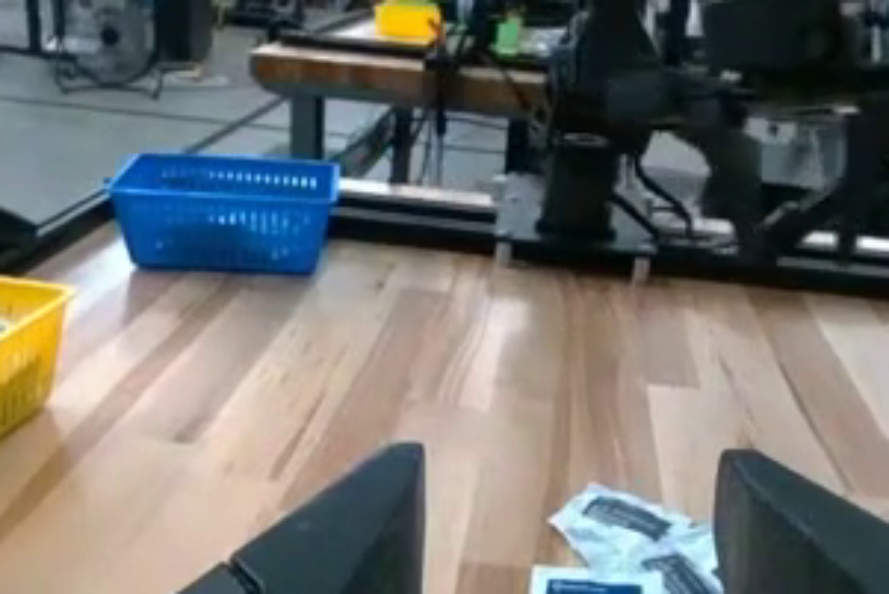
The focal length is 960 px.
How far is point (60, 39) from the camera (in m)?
4.18
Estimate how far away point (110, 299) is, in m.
0.62
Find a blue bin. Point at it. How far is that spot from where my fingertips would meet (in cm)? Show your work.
Where the fingertips would meet: at (587, 510), depth ≈ 11.0 cm
Blue bin: at (220, 214), depth ≈ 65.8 cm
Ahead = object depth − fingertip depth = 65.8 − 11.0 = 54.8 cm
Right of the fingertips ≈ -20.1 cm
Down from the fingertips ≈ -10.7 cm
Total distance = √(ahead² + right² + down²) = √(54.8² + (-20.1)² + (-10.7)²) = 59.3 cm
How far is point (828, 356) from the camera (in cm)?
63.8
